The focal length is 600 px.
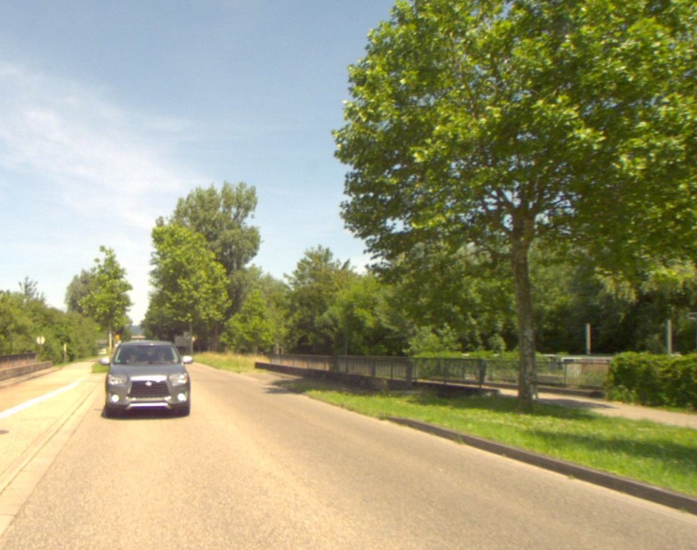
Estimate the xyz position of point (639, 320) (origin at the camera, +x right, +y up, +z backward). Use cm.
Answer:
(1421, -270, -3838)

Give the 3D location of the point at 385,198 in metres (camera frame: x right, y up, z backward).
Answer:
(0.67, 2.01, -17.67)

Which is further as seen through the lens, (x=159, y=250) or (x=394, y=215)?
(x=159, y=250)

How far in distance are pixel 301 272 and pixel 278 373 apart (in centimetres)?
4670

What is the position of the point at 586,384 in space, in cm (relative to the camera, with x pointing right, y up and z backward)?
(807, -421, -2579)

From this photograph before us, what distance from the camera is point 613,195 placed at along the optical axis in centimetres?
1704

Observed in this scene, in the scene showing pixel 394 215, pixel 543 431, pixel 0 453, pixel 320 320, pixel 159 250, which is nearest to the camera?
pixel 0 453

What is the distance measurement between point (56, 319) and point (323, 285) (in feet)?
113

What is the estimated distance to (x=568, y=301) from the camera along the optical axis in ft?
144

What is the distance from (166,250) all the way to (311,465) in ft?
192

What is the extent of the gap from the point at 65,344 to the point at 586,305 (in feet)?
131

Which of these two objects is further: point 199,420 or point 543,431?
point 543,431

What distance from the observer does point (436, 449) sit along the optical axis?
10.7 metres

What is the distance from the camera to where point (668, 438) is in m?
15.1

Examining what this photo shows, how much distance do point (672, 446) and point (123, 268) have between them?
48634 millimetres

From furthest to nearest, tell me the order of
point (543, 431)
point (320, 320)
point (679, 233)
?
point (320, 320) → point (679, 233) → point (543, 431)

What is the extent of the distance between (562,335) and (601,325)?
2.06m

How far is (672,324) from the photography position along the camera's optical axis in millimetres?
30659

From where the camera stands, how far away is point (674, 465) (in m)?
10.6

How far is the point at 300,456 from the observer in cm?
890

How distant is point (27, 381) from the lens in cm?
2088

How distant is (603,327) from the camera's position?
40.0m

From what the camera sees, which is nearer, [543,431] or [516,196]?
[543,431]
